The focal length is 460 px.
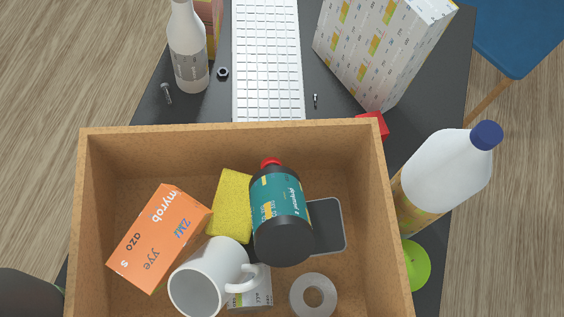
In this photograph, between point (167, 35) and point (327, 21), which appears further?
point (327, 21)

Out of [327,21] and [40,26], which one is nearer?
[327,21]

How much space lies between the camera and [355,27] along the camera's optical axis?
73.9cm

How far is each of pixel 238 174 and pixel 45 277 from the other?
3.975ft

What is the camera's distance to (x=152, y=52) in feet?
6.28

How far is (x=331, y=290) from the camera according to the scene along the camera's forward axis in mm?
692

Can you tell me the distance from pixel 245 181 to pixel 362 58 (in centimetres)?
30.3

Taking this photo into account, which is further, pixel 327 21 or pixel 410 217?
pixel 327 21

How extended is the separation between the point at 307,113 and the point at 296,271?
284mm

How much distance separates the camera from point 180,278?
0.57 m

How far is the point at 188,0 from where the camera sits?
640mm

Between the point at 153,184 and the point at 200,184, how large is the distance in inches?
2.99

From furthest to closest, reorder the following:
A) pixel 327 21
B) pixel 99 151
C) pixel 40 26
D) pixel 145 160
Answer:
pixel 40 26, pixel 327 21, pixel 145 160, pixel 99 151

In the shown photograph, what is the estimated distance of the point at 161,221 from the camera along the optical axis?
1.789ft

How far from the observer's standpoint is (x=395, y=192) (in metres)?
0.65

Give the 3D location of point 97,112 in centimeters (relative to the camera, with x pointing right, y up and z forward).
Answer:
(-71.6, 17.9, 178.2)

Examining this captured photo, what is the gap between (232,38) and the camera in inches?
34.12

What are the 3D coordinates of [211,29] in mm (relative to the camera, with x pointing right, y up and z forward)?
(-119, 218, 779)

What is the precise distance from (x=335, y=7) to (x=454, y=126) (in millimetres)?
315

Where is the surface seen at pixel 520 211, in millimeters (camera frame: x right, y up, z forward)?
(929, -205, 1794)

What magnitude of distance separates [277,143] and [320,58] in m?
0.28

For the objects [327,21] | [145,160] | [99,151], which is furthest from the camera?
[327,21]

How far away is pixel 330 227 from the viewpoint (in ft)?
2.08
